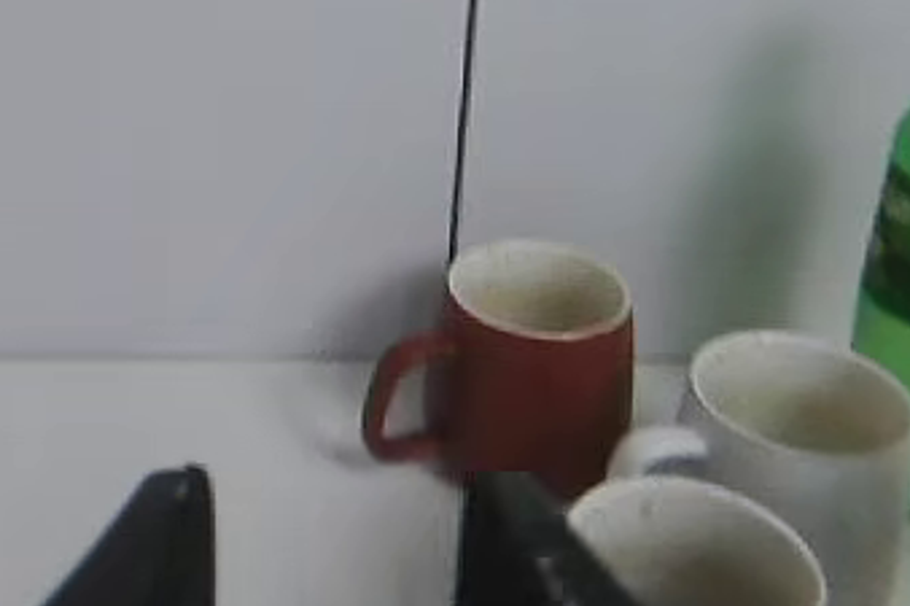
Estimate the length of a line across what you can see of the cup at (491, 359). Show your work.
Actual size: about 10.0 cm
Edge pixels: (397, 343), (630, 384)
Size in pixels = sqrt((630 - 397)^2 + (384 - 343)^2) = 237 px
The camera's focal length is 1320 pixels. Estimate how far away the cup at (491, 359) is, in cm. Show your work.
Distance from the camera = focal length * actual size / size in pixels = 1320 * 10.0 / 237 = 55.7 cm
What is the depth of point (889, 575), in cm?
49.5
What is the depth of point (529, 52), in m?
0.602
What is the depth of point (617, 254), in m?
0.649
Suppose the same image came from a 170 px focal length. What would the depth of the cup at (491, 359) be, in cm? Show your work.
Distance from the camera = focal length * actual size / size in pixels = 170 * 10.0 / 237 = 7.2 cm
